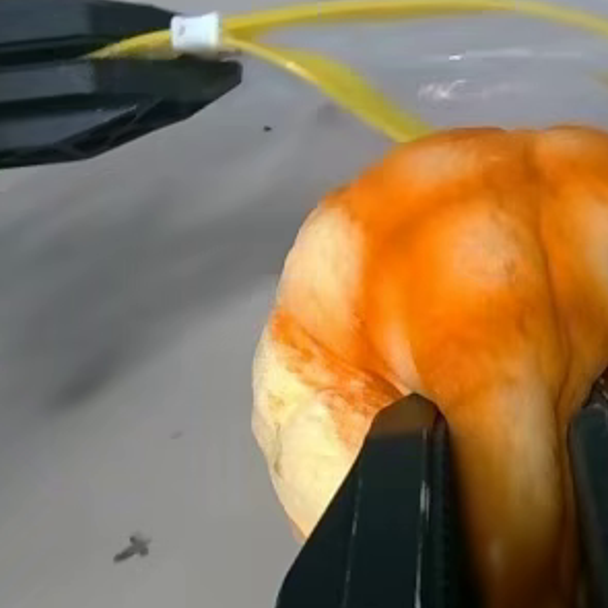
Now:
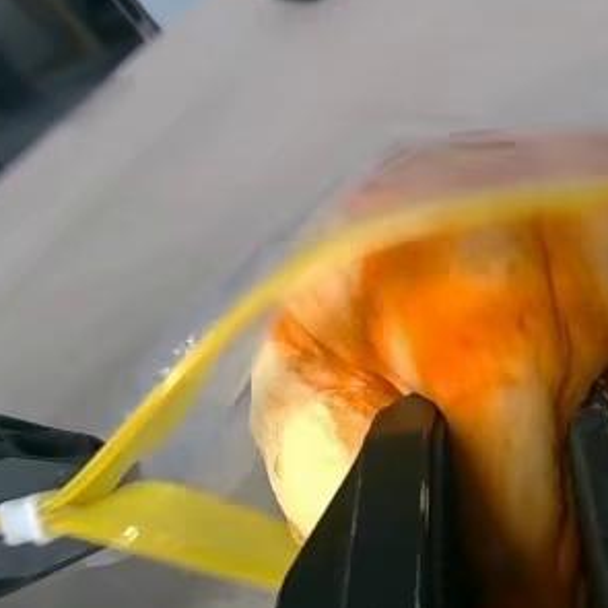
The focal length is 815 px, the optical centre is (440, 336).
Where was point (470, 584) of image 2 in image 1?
on the gripper
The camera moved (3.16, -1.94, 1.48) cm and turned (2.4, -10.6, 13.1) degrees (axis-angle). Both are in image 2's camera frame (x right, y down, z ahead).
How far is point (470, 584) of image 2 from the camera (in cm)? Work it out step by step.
Same point in image 1: it moves with the camera, so can't triangulate
Estimated depth ≈ 7.7 cm
